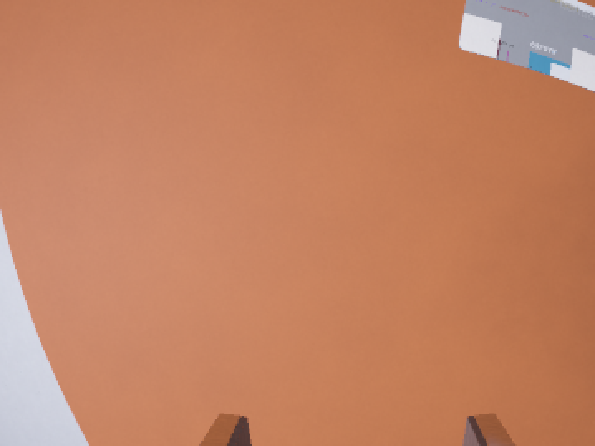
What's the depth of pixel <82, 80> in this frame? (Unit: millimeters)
230
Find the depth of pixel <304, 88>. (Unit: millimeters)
208
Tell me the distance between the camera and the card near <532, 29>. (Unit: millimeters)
183
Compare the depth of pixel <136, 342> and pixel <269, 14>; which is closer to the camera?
pixel <269, 14>
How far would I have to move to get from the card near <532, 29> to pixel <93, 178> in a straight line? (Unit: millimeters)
267
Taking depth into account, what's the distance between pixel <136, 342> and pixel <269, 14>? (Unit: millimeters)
206
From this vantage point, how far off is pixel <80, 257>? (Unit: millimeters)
241
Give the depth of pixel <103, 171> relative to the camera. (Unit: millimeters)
232
